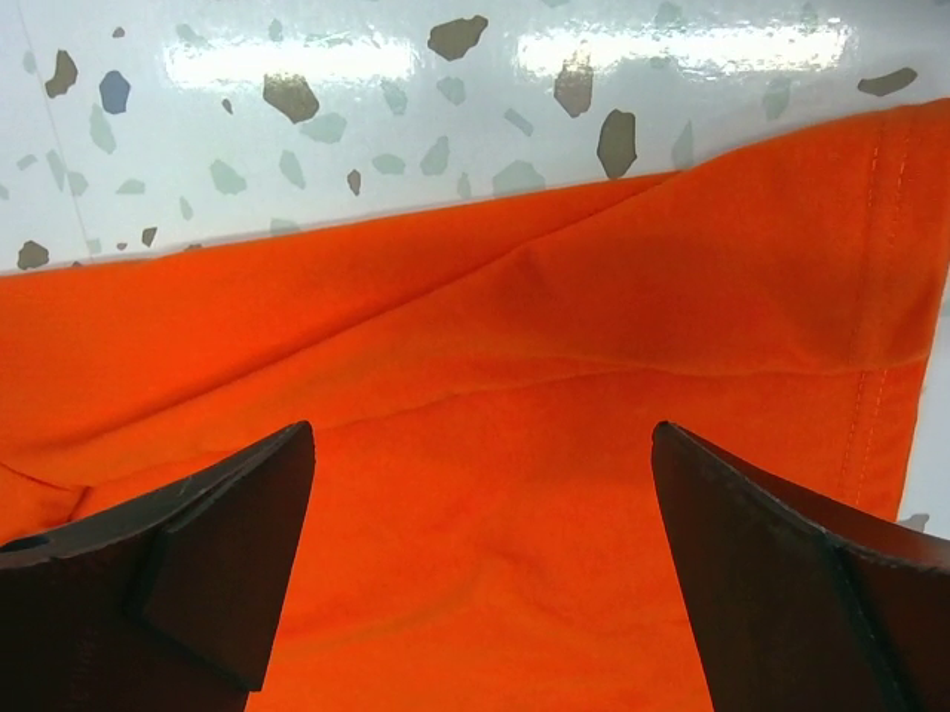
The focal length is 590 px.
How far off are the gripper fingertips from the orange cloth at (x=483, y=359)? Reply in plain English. I'd put it at 7.0 cm.
